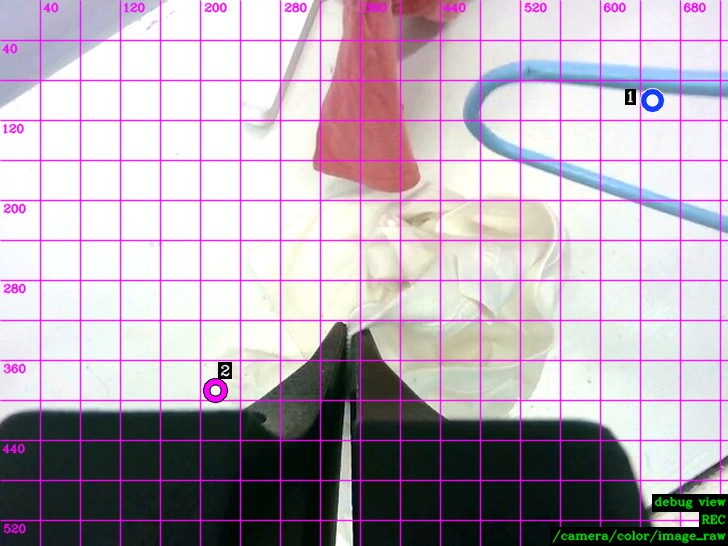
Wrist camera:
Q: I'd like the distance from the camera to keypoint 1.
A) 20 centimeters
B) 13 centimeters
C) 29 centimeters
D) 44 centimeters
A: D)
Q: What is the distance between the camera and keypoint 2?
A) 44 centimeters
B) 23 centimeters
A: A)
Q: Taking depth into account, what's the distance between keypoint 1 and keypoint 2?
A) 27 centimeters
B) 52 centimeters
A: B)
